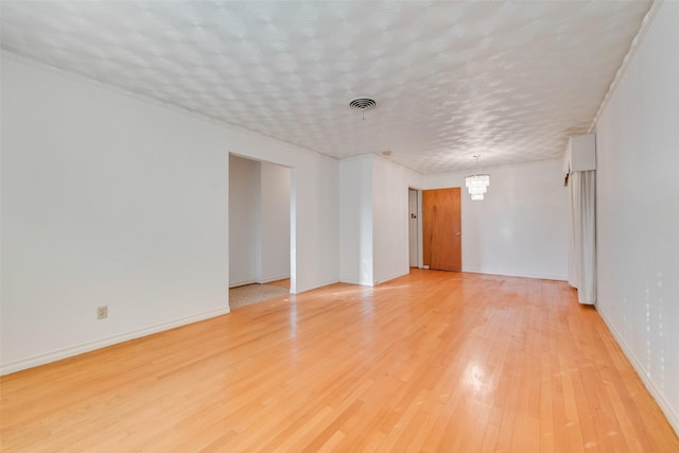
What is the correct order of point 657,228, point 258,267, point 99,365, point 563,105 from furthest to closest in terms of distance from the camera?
point 258,267
point 563,105
point 99,365
point 657,228

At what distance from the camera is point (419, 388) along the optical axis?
2025mm

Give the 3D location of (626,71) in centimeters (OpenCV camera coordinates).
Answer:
(239, -129, 239)

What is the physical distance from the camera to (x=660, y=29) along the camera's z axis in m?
1.74

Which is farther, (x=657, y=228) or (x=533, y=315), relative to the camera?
(x=533, y=315)

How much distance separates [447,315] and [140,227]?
3676mm

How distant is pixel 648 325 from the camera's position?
2.03 m

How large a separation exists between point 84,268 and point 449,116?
419cm

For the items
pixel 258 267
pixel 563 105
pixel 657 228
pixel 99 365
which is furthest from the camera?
pixel 258 267

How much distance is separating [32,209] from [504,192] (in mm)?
7434

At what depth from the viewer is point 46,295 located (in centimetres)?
242

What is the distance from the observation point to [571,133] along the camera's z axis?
4191mm

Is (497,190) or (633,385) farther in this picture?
(497,190)

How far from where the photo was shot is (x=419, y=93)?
2949 mm

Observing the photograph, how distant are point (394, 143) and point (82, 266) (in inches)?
167

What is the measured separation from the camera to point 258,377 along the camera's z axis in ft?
7.25

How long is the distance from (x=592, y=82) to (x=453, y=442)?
3341mm

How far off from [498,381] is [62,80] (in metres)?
4.38

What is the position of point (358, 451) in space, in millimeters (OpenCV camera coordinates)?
(95, 1154, 1469)

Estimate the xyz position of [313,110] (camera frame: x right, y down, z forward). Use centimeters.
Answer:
(-31, -137, 338)

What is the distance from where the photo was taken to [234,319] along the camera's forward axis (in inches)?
140

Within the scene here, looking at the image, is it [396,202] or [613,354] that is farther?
[396,202]

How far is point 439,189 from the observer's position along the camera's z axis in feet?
23.9
